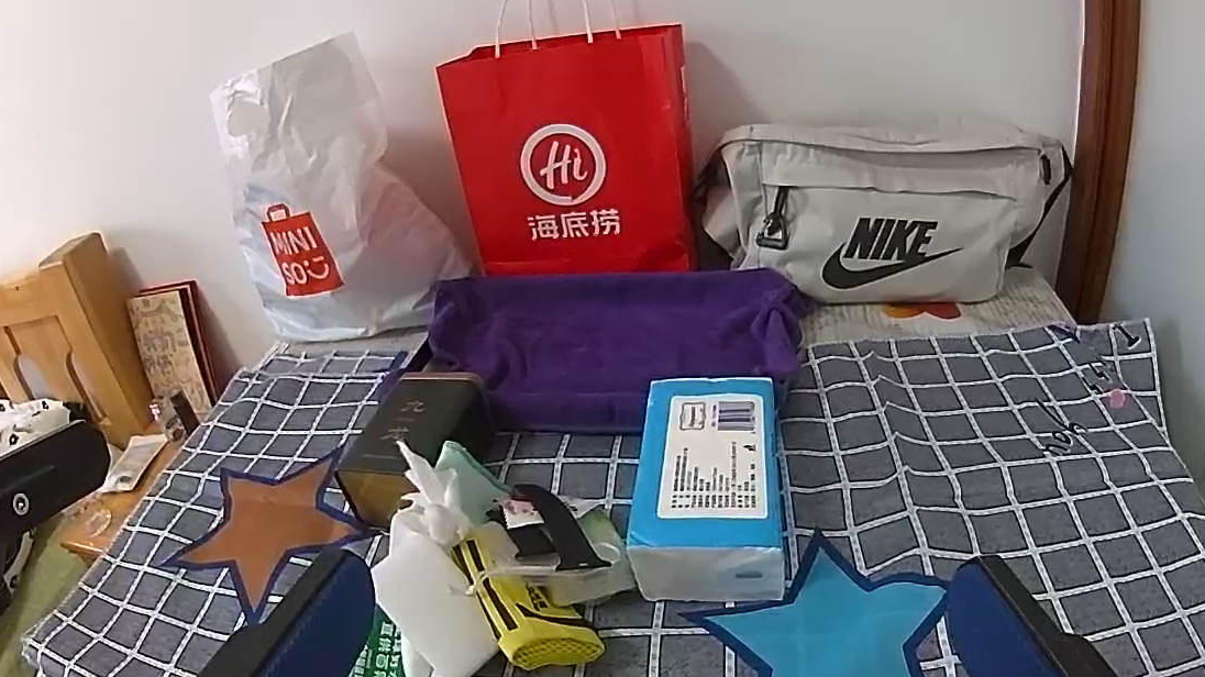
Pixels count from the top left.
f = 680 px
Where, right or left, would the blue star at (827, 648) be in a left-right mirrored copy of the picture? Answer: left
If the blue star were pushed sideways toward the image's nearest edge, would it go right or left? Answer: right
